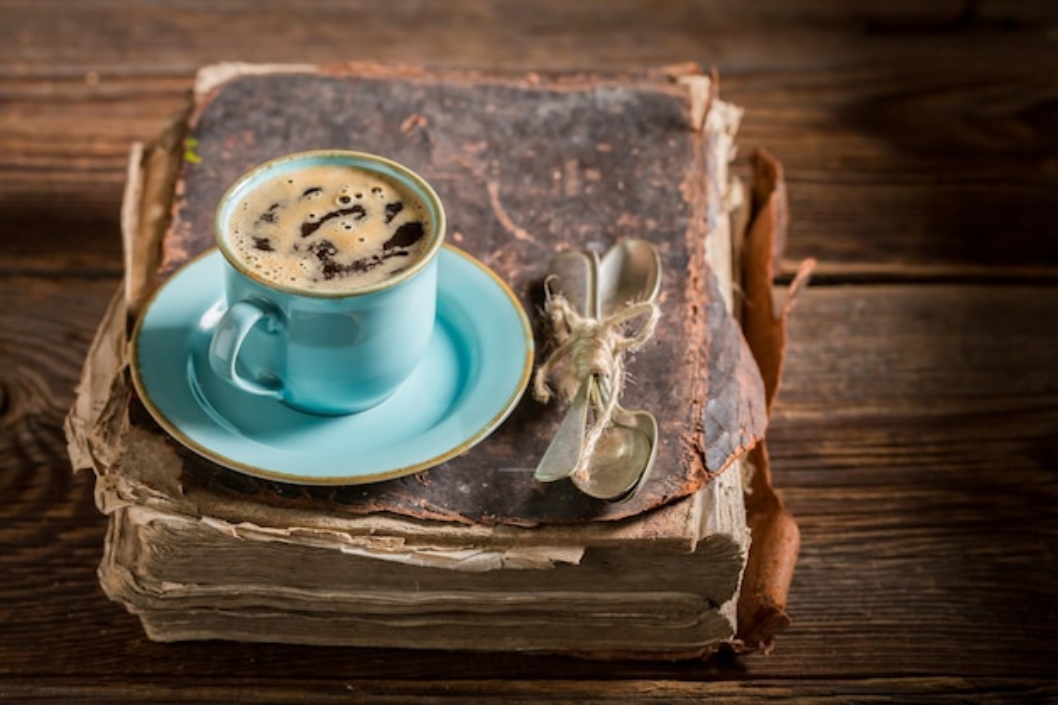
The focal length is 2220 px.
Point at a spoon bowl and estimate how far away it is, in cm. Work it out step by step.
Position in the image: (621, 457)
Endpoints: (594, 496), (649, 413)
Apparent span = √((649 − 594)² + (496 − 413)²) = 100 px
Physical span ≈ 3.0 cm
Distance from the camera = focal length × physical span ÷ apparent span = 2220 × 3.0 ÷ 100 = 66.6 cm
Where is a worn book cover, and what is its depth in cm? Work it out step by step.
Position in the image: (489, 491)
Endpoints: (98, 486), (768, 298)
Apparent span = √((768 − 98)² + (486 − 298)²) = 696 px
Physical span ≈ 22.0 cm
Distance from the camera = focal length × physical span ÷ apparent span = 2220 × 22.0 ÷ 696 = 70.2 cm
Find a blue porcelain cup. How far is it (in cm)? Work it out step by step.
Position in the image: (328, 279)
Endpoints: (294, 408), (355, 154)
Apparent span = √((355 − 294)² + (408 − 154)²) = 261 px
Physical span ≈ 7.7 cm
Distance from the camera = focal length × physical span ÷ apparent span = 2220 × 7.7 ÷ 261 = 65.5 cm
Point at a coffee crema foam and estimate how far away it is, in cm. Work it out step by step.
Position in the image: (328, 229)
Endpoints: (227, 230), (430, 227)
Apparent span = √((430 − 227)² + (230 − 227)²) = 203 px
Physical span ≈ 6.1 cm
Distance from the camera = focal length × physical span ÷ apparent span = 2220 × 6.1 ÷ 203 = 66.7 cm
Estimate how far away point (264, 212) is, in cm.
66.5
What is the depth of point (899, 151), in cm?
92.5
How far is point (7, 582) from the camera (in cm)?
73.3
